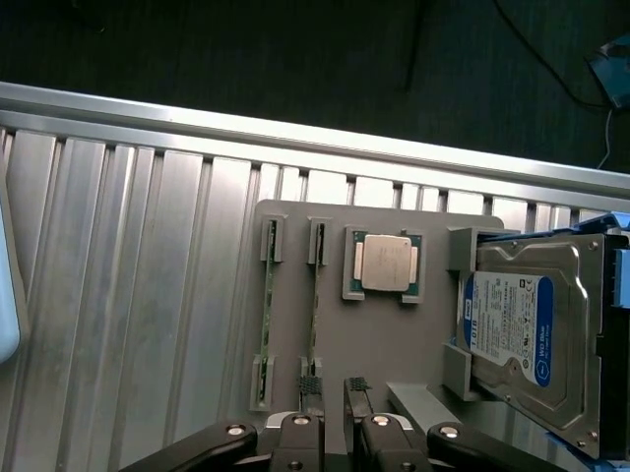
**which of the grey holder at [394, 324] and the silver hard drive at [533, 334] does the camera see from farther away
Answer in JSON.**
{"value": "grey holder"}

